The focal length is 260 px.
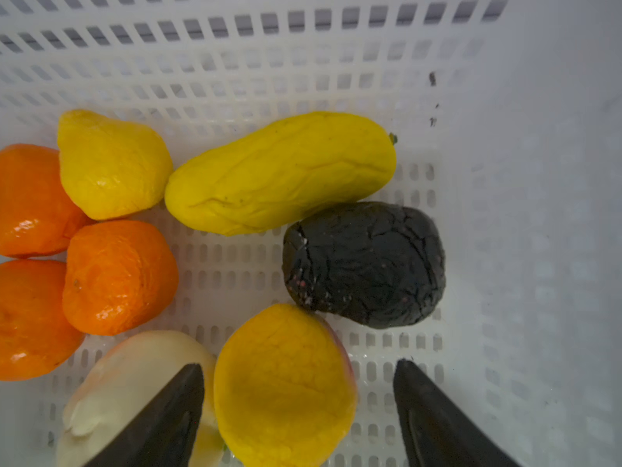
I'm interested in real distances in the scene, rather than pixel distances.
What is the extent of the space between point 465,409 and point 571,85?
15.6cm

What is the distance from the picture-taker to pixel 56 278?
0.448 ft

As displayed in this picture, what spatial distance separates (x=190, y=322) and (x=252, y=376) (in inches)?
3.20

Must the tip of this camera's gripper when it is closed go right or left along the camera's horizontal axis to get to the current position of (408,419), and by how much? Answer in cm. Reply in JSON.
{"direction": "right", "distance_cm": 3.8}

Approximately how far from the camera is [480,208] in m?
0.15

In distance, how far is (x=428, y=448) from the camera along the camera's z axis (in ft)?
0.26

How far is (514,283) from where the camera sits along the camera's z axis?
0.13 metres

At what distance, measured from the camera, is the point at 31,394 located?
0.16m

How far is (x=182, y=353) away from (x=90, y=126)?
0.12 metres

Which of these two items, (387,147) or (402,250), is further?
(387,147)

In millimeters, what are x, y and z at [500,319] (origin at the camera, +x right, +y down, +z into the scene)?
(94, 40, 137)

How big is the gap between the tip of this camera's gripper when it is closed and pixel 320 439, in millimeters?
27

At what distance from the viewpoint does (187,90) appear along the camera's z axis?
12.8 cm

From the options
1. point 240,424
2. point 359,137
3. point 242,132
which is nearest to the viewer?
point 240,424

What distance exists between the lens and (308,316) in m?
0.12

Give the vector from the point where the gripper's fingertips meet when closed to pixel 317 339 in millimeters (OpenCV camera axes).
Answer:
(9, -7, 15)

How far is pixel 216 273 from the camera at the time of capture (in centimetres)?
16.5

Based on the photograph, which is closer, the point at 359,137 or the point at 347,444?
the point at 359,137

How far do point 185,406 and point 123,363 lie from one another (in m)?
0.05

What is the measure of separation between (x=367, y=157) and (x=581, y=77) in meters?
0.08

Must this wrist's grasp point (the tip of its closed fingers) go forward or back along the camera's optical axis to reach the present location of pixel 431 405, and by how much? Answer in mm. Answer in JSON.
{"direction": "back", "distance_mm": 21}

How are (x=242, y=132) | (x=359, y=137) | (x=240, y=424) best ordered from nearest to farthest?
(x=240, y=424) < (x=359, y=137) < (x=242, y=132)

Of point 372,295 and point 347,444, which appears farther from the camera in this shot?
point 347,444

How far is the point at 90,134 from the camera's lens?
0.401 feet

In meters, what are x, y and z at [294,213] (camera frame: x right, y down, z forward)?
(-0.009, -0.010, 0.132)

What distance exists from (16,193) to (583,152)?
0.824 feet

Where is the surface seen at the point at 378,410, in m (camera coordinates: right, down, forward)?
(0.038, 0.095, 0.157)
